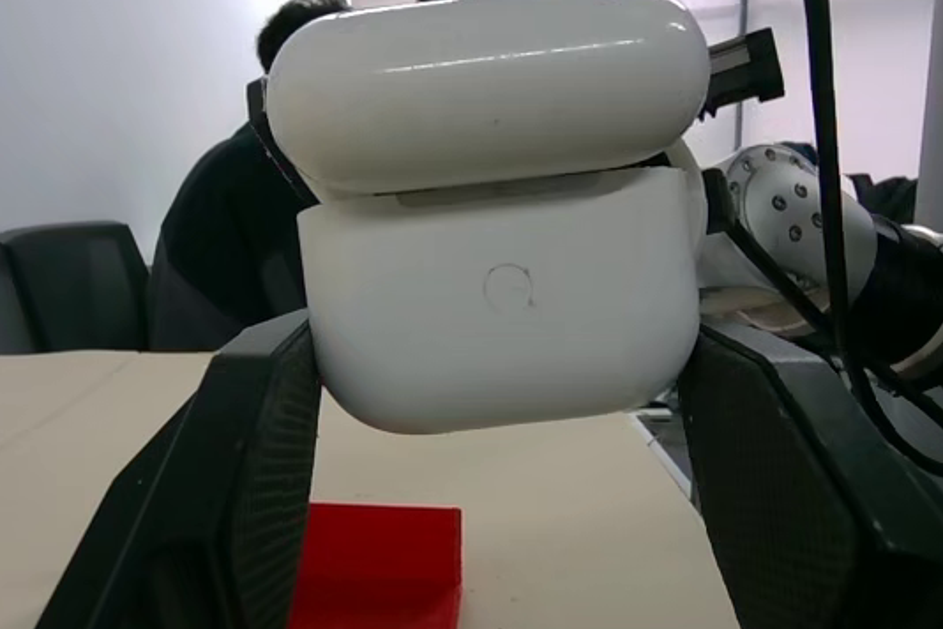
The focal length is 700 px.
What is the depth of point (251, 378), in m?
0.076
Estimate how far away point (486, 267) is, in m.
0.085
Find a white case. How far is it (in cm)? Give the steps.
Pixel: (520, 301)
Edges: (311, 324), (694, 284)
Apparent size = √((694 − 311)² + (324 − 284)²) = 385 px
Real size ≈ 4.9 cm
Depth = focal length × real size / apparent size = 700 × 4.9 / 385 = 8.9 cm
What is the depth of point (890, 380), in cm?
26.3
